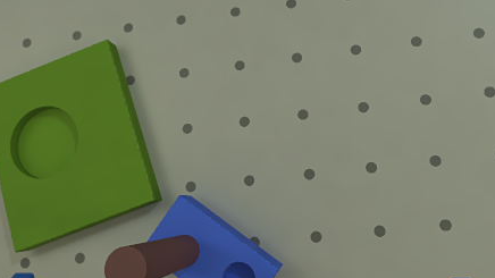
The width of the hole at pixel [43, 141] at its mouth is 4.8 centimetres.
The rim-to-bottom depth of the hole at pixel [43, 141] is 0.7 centimetres.
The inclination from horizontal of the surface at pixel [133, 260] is 0°.
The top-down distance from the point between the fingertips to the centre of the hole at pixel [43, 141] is 17.4 centimetres.
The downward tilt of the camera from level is 75°.
